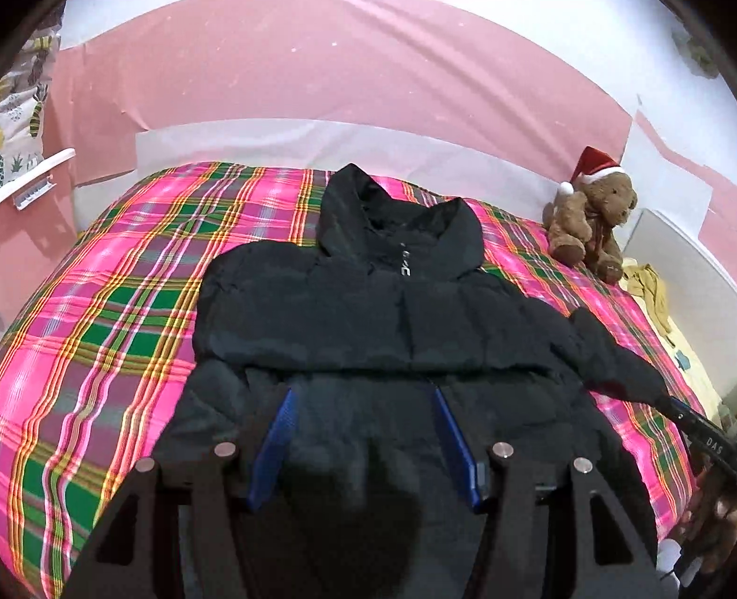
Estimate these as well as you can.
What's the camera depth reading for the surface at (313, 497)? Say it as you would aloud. Fifteen centimetres
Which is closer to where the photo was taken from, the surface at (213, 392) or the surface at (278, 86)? The surface at (213, 392)
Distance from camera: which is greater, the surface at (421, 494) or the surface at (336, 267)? The surface at (336, 267)
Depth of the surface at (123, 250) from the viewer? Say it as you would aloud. Thirty-four centimetres
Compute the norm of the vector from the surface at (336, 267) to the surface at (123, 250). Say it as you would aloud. Thirty-seven centimetres
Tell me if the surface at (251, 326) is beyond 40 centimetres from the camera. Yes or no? No
